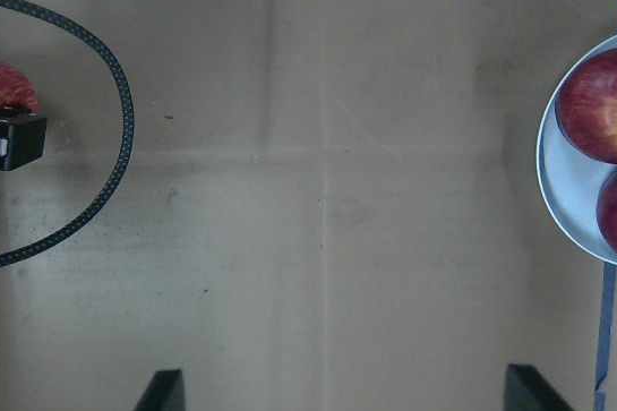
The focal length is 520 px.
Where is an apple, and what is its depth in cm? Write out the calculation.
Position in the image: (608, 110)
Edge pixels: (608, 50), (608, 162)
Size in the image = 162 - 50 = 112 px
Physical size: about 7.6 cm
Distance from the camera = focal length * physical size / size in the image = 520 * 7.6 / 112 = 35.3 cm
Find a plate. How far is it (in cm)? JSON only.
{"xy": [573, 178], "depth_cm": 40.4}
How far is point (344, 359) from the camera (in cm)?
43.2
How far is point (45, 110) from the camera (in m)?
0.402
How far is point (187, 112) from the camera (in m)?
0.404
